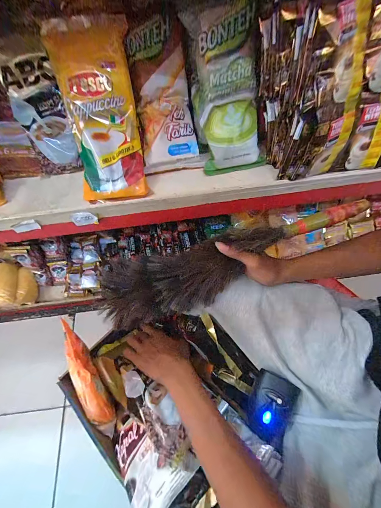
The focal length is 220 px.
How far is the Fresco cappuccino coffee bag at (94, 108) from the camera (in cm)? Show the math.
Edges: (81, 15), (107, 200)
True size ≈ 32.8 cm
Size in pixels = √((107 - 81)² + (200 - 15)²) = 187 px
Distance = focal length × true size / size in pixels = 220 × 32.8 / 187 = 38.6 cm
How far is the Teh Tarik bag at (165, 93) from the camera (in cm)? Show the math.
Edges: (153, 13), (180, 169)
True size ≈ 29.7 cm
Size in pixels = √((180 - 153)² + (169 - 13)²) = 158 px
Distance = focal length × true size / size in pixels = 220 × 29.7 / 158 = 41.4 cm
